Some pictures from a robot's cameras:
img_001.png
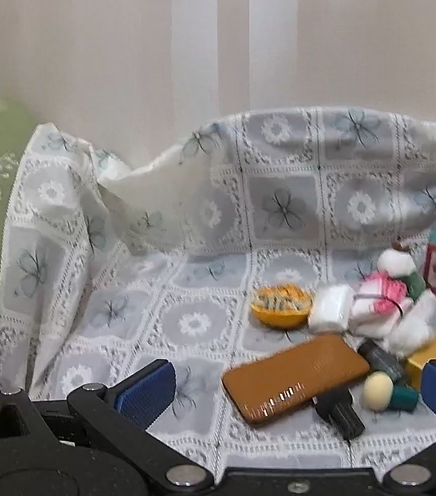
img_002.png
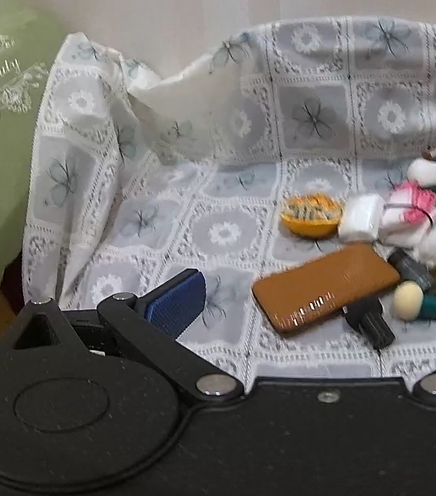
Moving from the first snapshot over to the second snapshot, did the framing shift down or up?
Down.
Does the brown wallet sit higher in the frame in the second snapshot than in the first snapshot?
Yes.
